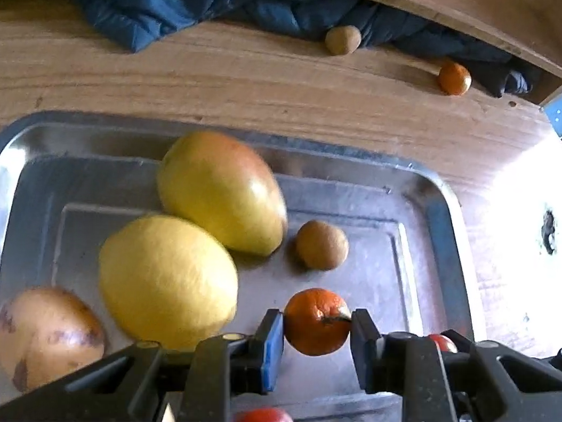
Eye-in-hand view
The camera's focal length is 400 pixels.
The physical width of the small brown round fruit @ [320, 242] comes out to 29 mm.
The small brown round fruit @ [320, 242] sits 211 mm from the camera.
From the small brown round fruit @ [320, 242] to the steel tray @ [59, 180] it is 150 mm.
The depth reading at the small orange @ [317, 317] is 141 mm.
